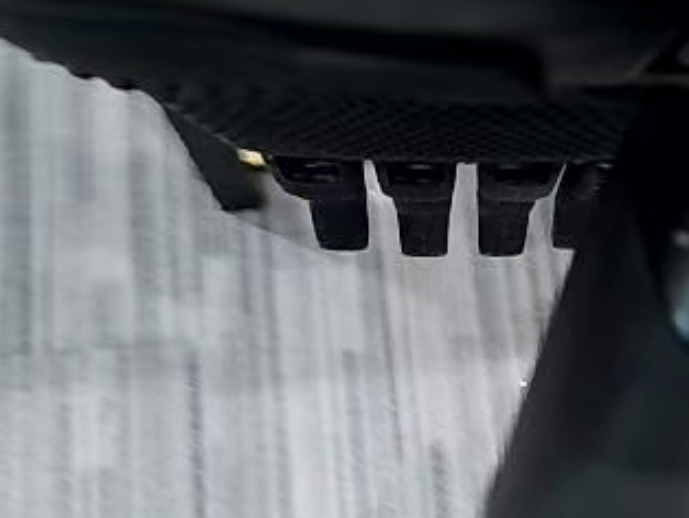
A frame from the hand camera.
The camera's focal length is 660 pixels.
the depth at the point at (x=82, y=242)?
69.8cm
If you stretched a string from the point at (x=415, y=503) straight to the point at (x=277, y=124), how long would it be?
57.4cm
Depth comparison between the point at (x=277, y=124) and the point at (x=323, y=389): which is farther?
the point at (x=323, y=389)
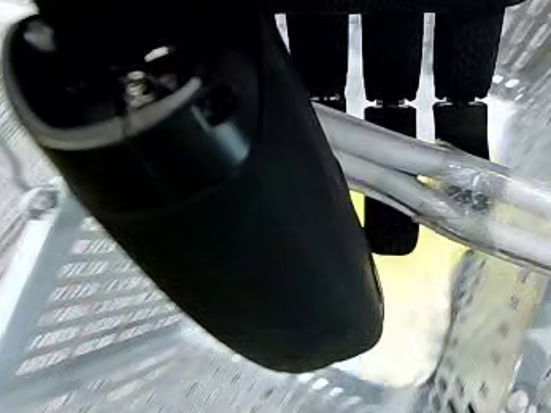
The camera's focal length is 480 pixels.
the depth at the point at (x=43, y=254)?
28.1cm
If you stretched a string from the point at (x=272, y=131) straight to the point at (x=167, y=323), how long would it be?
35.9cm
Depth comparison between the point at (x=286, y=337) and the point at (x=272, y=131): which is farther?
the point at (x=286, y=337)
